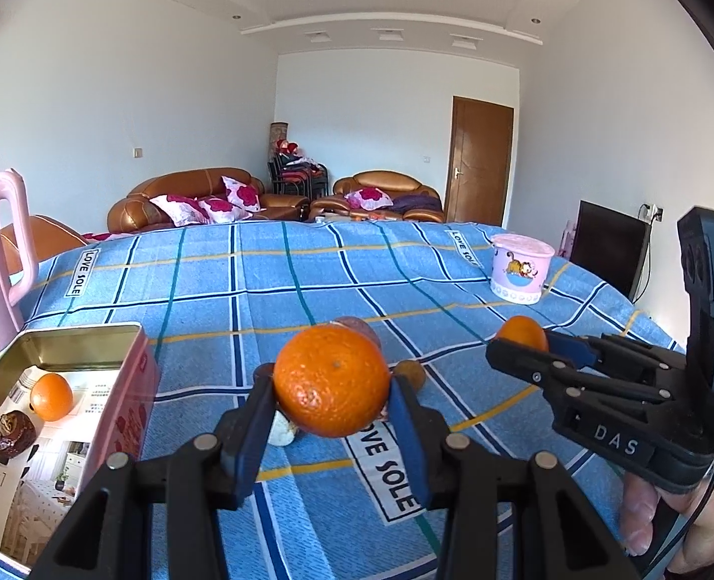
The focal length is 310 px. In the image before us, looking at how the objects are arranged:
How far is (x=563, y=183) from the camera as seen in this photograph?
265.7 centimetres

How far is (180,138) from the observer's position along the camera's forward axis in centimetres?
243.0

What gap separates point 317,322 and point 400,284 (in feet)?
0.485

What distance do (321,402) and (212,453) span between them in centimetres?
4.3

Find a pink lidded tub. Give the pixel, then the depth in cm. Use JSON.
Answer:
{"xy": [521, 267], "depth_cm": 38.7}

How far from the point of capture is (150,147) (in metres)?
2.103

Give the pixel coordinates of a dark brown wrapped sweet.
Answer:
(12, 436)

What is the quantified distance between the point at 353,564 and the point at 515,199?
447.7cm

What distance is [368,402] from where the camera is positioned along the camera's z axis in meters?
0.104

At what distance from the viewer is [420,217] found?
325.0 centimetres

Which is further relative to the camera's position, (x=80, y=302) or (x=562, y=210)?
(x=562, y=210)

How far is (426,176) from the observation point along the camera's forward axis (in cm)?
396.5

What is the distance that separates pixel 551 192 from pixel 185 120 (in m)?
4.043

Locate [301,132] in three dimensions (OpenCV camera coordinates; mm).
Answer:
(-778, -2337, 4038)

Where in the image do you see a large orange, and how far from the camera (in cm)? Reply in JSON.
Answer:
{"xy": [332, 381], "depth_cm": 10.3}

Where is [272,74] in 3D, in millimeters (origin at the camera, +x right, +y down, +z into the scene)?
(-1182, -3264, 3655)

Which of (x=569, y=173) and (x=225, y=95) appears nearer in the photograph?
(x=569, y=173)

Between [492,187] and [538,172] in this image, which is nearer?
[538,172]

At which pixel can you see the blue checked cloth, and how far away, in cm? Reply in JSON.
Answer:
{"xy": [260, 288], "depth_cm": 35.5}

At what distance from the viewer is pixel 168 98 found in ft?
6.928

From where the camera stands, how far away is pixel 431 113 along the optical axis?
3.642 meters

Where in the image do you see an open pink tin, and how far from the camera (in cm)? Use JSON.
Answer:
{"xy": [125, 398], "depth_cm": 13.6}
